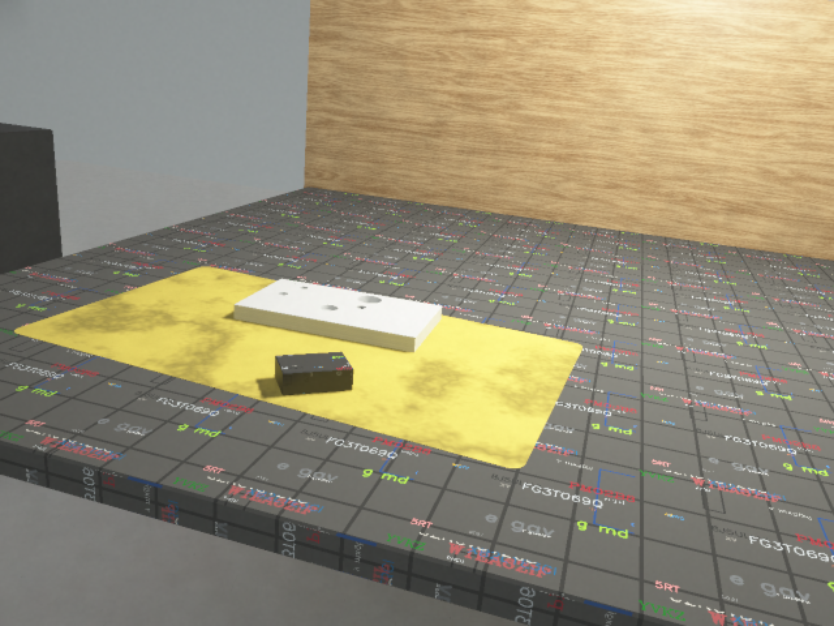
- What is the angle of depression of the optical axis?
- Approximately 19°
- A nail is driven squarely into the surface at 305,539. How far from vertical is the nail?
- Approximately 90°
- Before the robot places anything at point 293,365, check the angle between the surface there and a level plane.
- Approximately 1°
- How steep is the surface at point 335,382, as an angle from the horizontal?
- Approximately 90°
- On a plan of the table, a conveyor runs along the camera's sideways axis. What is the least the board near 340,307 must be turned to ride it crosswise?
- Approximately 76°
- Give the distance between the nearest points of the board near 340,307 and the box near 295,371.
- Approximately 3.2 in
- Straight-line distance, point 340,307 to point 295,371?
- Approximately 7.8 in
